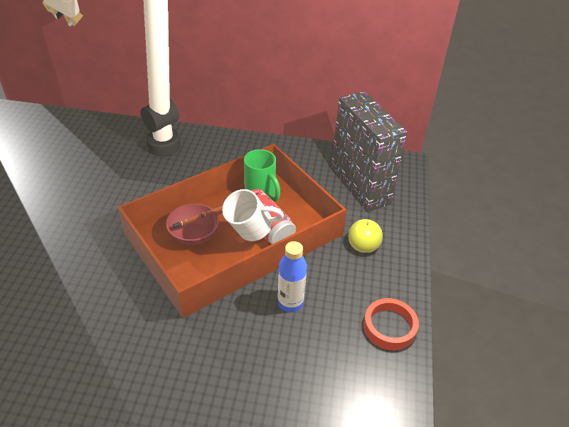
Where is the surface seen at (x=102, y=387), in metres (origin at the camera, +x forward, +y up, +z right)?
(0.940, -0.287, -0.301)

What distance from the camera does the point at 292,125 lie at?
165.3 centimetres

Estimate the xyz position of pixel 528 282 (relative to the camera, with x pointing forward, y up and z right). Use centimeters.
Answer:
(194.2, -23.4, 83.1)

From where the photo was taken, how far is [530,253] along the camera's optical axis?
2.037 meters

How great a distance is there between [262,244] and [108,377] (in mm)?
395

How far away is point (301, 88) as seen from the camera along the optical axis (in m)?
1.563

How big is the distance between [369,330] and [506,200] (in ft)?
4.739

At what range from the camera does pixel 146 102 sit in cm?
168.4

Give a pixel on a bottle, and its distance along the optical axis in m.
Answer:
(291, 278), 0.991 m

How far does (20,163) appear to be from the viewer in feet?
4.393

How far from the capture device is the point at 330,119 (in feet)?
5.302

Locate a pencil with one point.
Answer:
(197,217)

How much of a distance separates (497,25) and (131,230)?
2925 mm

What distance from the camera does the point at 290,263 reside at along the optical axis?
0.978m

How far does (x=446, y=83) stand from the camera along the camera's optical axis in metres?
2.843

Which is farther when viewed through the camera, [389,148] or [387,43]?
[387,43]

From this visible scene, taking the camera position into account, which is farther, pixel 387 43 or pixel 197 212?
pixel 387 43

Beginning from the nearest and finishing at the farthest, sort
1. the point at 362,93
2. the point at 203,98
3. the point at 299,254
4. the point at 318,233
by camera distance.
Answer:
the point at 299,254
the point at 318,233
the point at 362,93
the point at 203,98

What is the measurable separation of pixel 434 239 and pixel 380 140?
1.044 metres
